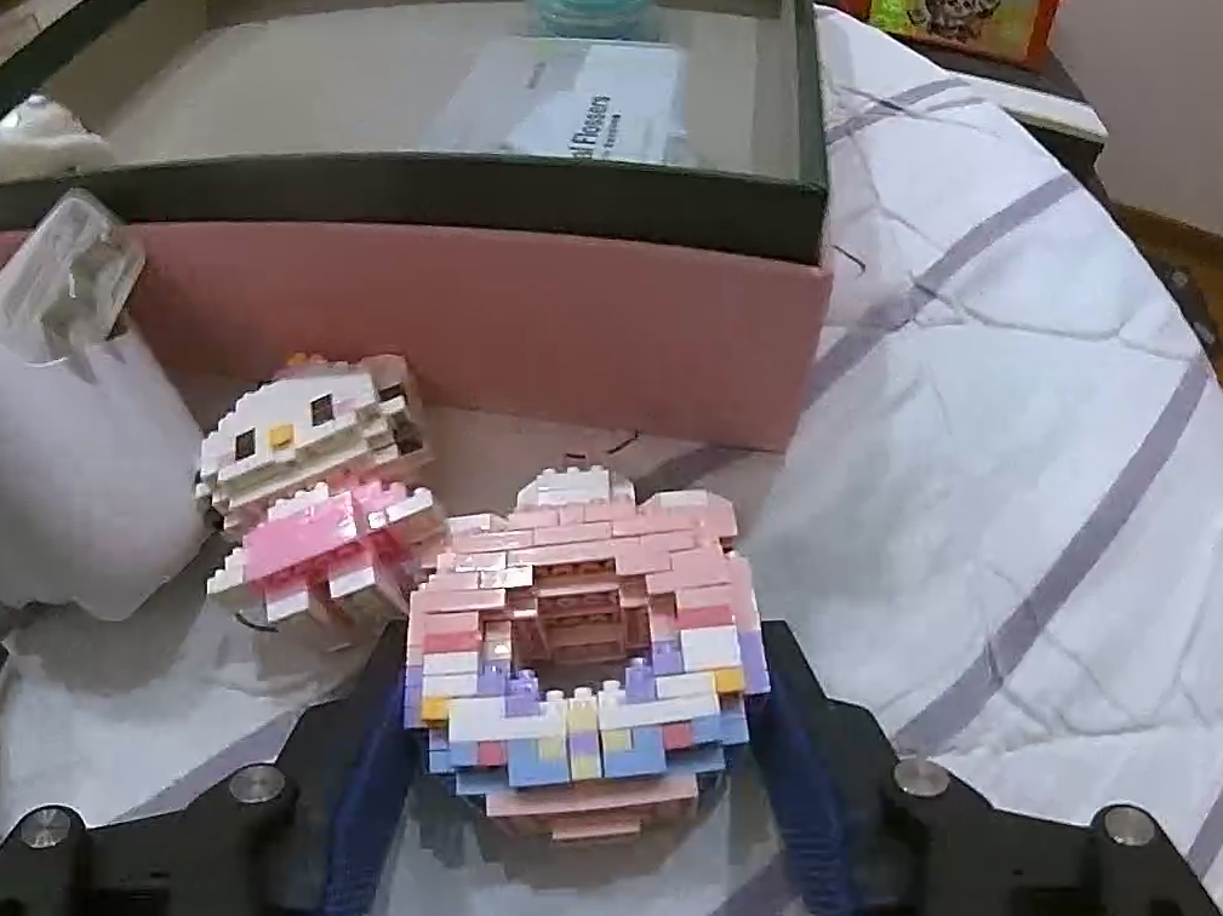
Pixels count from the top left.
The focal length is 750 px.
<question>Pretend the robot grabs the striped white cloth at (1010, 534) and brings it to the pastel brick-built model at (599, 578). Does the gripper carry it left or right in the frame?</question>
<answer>Left</answer>
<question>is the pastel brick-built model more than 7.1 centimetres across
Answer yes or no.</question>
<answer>No</answer>
